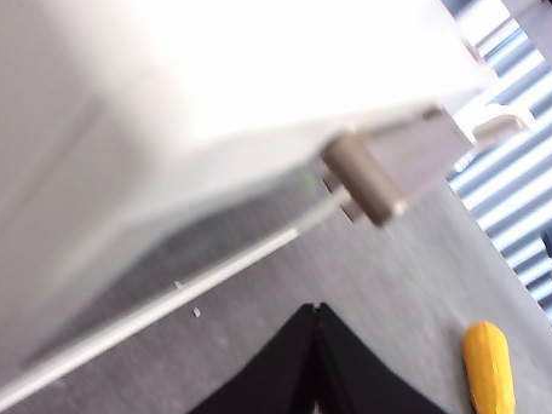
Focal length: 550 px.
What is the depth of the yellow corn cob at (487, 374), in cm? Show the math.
Physical span: about 4.0 cm
Endpoints: (469, 377), (510, 371)
Apparent span = sqrt((510 - 469)^2 + (377 - 371)^2) = 41 px
Depth = focal length * physical span / apparent span = 550 * 4.0 / 41 = 53.7 cm
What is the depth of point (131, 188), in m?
0.081
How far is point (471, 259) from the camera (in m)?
0.786
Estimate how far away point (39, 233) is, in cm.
9.0
